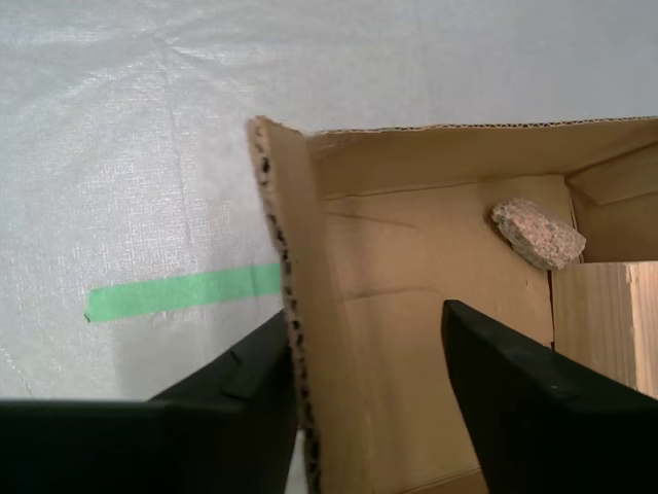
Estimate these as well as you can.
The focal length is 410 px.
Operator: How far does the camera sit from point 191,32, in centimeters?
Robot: 25.8 centimeters.
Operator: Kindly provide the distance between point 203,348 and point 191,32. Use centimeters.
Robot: 19.9 centimeters.
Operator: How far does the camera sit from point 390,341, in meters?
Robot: 0.263 meters.
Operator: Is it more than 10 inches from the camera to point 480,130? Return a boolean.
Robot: False
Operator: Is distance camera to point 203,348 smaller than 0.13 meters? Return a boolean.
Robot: False
